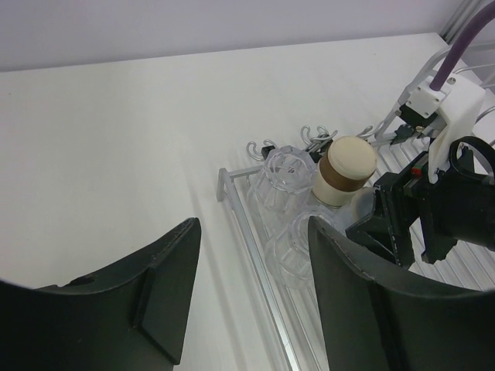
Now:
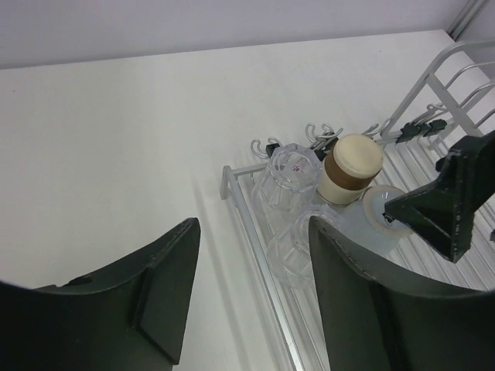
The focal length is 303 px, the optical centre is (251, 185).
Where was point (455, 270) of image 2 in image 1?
[449, 269]
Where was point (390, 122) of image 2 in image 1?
[384, 124]
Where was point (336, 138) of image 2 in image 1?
[330, 140]
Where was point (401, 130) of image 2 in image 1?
[395, 132]
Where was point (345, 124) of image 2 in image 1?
[341, 126]
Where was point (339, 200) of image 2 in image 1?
[333, 201]
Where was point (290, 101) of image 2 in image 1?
[285, 104]
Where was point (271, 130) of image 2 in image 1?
[267, 132]
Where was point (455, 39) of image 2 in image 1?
[448, 42]
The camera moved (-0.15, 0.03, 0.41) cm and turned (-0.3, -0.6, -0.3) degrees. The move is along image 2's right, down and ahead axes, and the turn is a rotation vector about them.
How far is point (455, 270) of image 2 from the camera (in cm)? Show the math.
Match in image 1: (449, 269)
Lens distortion: small
Corrected for the turn = (449, 269) rotated by (0.3, 0.6, 0.3) degrees = (453, 269)
Disparity in x = 453 - 455 = -2 px, too small to triangulate
Estimated depth ≈ 45.7 cm
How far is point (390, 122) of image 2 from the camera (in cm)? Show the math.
Match in image 1: (384, 124)
Lens distortion: small
Corrected for the turn = (384, 124) rotated by (0.3, 0.6, 0.3) degrees = (388, 123)
Disparity in x = 388 - 390 = -2 px, too small to triangulate
Estimated depth ≈ 43.5 cm
